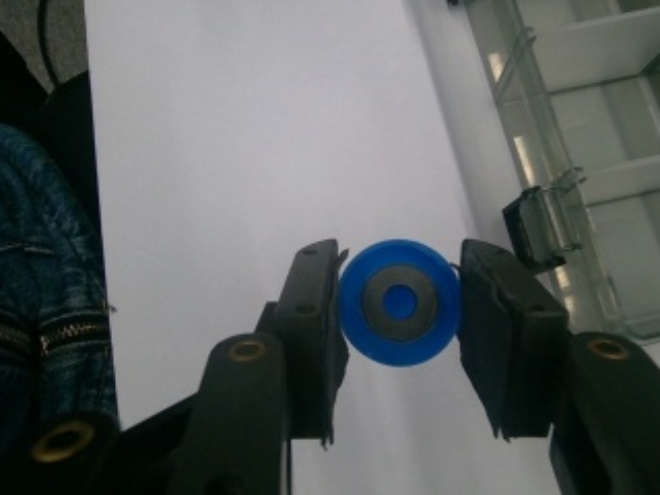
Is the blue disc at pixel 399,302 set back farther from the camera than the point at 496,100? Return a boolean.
False
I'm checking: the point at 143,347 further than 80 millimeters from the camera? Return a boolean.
True
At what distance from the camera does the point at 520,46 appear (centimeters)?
14 centimeters
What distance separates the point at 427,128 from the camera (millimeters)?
176 millimeters
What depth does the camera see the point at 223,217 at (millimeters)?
174 millimeters
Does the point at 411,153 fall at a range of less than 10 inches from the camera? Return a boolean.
True
